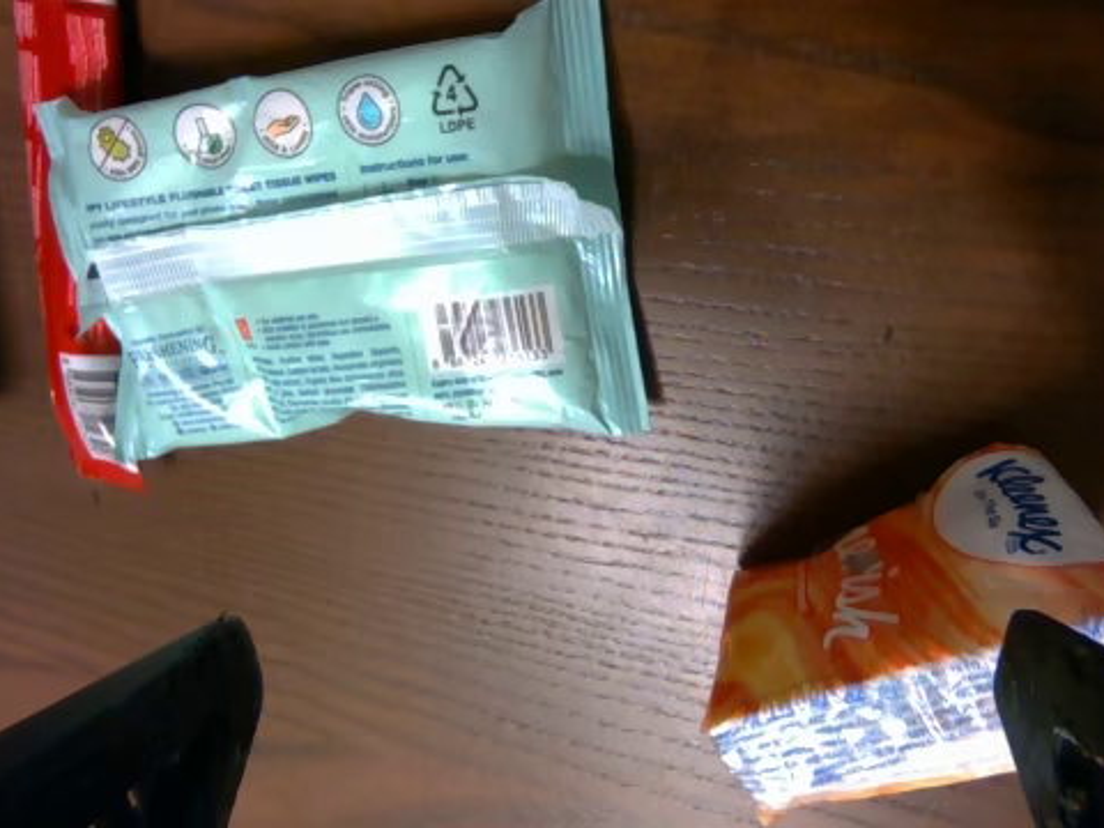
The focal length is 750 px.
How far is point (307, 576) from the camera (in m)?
0.210
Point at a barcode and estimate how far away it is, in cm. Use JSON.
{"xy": [93, 371], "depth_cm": 18.7}
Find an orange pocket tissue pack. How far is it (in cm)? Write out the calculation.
Pixel: (854, 716)
Edge pixels: (873, 520), (983, 775)
Apparent size = sqrt((983 - 873)^2 + (775 - 520)^2) = 278 px
Real size ≈ 4.7 cm
Distance from the camera = focal length * real size / apparent size = 750 * 4.7 / 278 = 12.7 cm
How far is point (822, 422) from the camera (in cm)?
15.8
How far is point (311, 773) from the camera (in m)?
0.237
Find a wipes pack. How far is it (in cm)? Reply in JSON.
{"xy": [428, 302], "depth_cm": 15.2}
